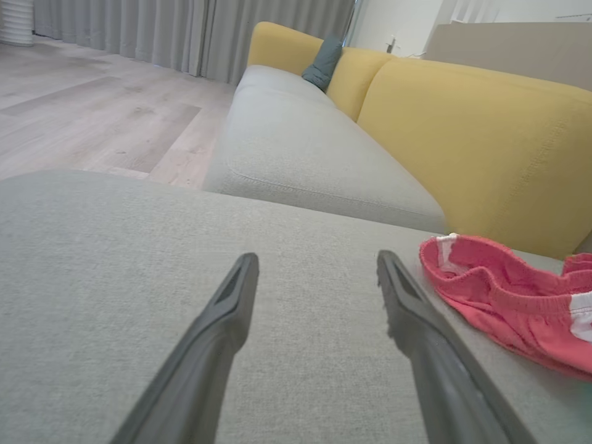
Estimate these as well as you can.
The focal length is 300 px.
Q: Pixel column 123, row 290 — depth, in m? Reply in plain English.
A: The range from the camera to pixel column 123, row 290 is 0.231m.
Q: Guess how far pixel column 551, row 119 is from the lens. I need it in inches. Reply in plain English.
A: Relative to the camera, pixel column 551, row 119 sits at a depth of 22.1in.
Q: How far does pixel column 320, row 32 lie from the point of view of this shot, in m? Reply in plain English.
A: Pixel column 320, row 32 has a depth from the camera of 3.313m.
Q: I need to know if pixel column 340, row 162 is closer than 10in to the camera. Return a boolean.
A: False
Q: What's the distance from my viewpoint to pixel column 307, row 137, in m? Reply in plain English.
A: Pixel column 307, row 137 is at a depth of 0.810m.
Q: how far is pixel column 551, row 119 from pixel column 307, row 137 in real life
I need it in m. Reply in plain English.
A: The estimated distance from pixel column 551, row 119 to pixel column 307, row 137 is 0.538m.
